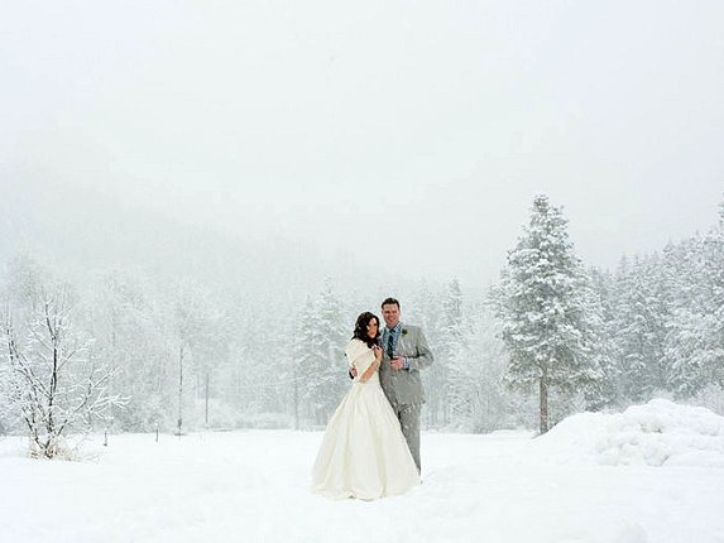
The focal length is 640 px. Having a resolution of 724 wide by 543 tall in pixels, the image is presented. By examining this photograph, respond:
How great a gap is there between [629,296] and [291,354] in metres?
34.2

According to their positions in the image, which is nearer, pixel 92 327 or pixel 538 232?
pixel 538 232

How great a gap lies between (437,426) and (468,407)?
12326 millimetres

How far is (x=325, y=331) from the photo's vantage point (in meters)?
55.1

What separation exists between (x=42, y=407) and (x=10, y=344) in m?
1.34

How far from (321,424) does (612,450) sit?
4895 cm

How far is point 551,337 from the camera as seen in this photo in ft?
100

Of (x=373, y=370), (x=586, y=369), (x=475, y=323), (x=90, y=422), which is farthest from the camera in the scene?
(x=475, y=323)

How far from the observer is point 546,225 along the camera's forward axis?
3188cm

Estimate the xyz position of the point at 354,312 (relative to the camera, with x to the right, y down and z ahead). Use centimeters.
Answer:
(-89, 494, 7649)

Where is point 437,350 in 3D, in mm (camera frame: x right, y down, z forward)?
(7580, 7887, 63312)

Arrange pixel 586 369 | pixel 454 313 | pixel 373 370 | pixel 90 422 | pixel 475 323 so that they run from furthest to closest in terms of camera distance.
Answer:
1. pixel 454 313
2. pixel 475 323
3. pixel 90 422
4. pixel 586 369
5. pixel 373 370

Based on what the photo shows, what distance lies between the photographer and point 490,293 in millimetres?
58315

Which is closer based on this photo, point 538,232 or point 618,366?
point 538,232

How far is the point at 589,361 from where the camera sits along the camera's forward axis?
31676 mm

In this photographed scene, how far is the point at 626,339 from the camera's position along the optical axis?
48.8 meters

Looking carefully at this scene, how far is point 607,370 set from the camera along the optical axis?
145ft

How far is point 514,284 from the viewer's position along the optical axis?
31797 mm

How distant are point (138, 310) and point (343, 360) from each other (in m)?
18.2

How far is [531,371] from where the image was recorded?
31106 millimetres

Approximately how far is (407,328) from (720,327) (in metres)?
27.7

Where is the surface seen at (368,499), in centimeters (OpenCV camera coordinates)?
(8, 283, 790)

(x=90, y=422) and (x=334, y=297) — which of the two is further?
(x=334, y=297)
